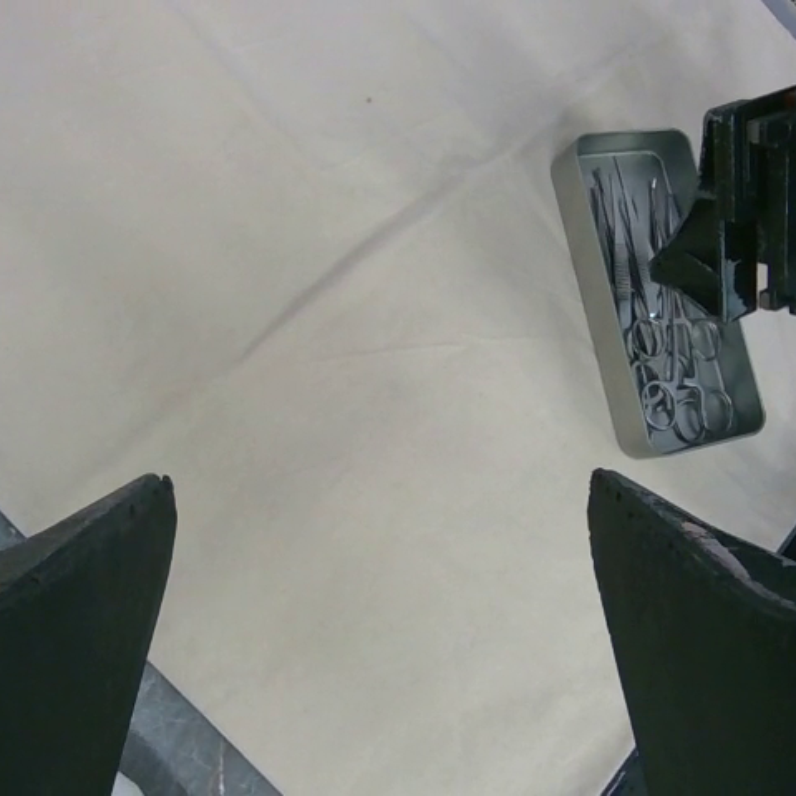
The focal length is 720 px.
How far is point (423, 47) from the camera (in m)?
0.45
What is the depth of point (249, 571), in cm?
36.7
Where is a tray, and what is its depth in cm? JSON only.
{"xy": [602, 282], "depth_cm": 44.5}
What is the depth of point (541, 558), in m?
0.41
